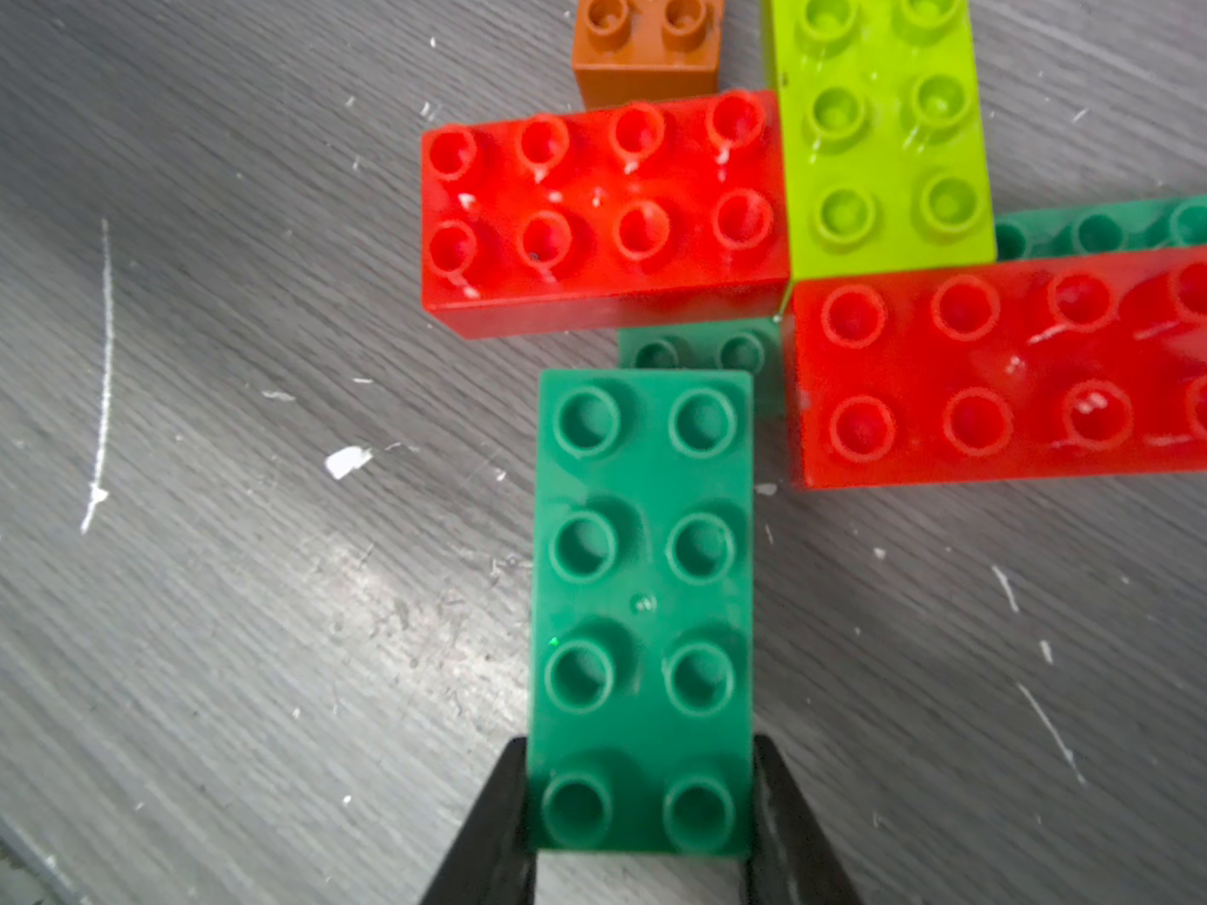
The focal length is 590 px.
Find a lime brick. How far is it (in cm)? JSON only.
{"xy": [879, 84], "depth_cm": 9.1}
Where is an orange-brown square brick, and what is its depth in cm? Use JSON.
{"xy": [650, 2], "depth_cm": 11.9}
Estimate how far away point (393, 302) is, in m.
0.145
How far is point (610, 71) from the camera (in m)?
0.118
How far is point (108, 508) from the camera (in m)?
0.150
